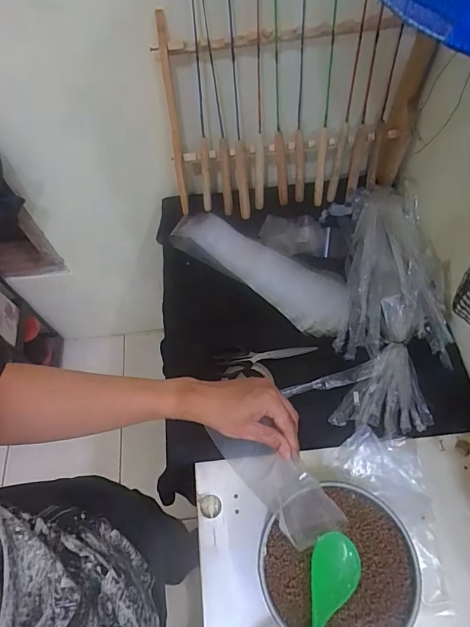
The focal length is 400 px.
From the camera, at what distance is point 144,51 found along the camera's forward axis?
2.145ft

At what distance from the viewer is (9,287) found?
119.2 centimetres

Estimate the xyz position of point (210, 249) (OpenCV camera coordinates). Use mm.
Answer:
(-53, -137, 850)

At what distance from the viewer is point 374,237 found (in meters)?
0.81

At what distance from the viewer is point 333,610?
49.5 centimetres

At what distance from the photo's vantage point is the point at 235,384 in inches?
18.95

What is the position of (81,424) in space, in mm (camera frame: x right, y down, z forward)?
(-169, 121, 437)

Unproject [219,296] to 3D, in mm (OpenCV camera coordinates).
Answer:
(-31, -34, 817)

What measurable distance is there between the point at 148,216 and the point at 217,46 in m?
0.43

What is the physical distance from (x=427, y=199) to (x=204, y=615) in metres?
0.84

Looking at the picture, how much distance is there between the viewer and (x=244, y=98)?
803mm

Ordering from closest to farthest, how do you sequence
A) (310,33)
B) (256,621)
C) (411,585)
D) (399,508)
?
(411,585) → (256,621) → (399,508) → (310,33)

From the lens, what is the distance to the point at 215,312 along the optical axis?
800 millimetres

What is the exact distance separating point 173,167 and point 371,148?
42.3cm

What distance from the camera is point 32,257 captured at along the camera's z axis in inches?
44.10

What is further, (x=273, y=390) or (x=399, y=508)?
(x=399, y=508)

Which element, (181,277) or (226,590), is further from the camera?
(181,277)

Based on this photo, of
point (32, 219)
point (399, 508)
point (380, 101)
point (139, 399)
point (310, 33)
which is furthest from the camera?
point (32, 219)

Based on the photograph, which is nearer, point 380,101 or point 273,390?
point 273,390

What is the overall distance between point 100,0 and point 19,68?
260mm

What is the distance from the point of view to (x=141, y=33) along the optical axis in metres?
0.61

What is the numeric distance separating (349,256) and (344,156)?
23.5 cm

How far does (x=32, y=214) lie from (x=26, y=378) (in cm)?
67.1
